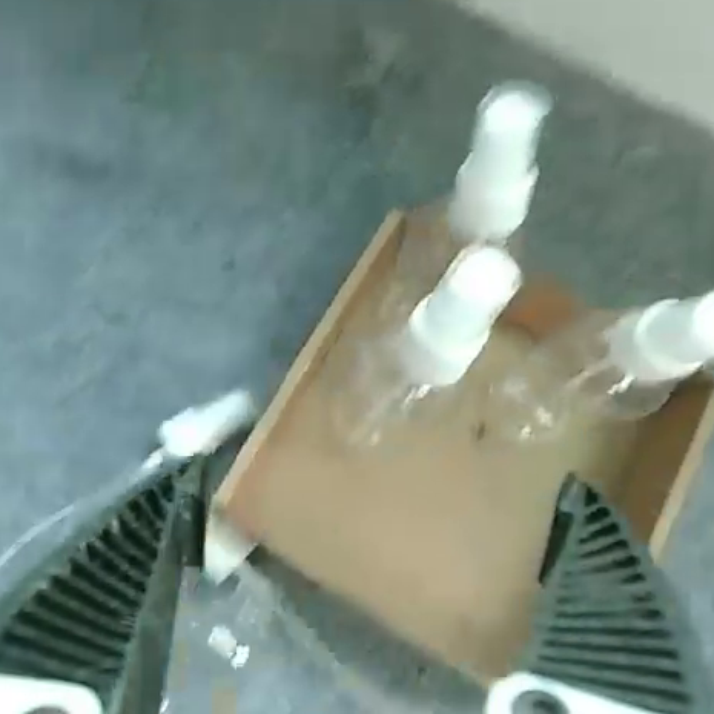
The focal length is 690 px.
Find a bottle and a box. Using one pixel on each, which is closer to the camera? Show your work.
Bottle: at (614, 367), depth ≈ 21.9 cm
Box: at (426, 530), depth ≈ 29.7 cm
Depths: 21.9 < 29.7
Answer: bottle
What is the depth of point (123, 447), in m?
0.304
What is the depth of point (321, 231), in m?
0.335
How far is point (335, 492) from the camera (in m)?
0.299
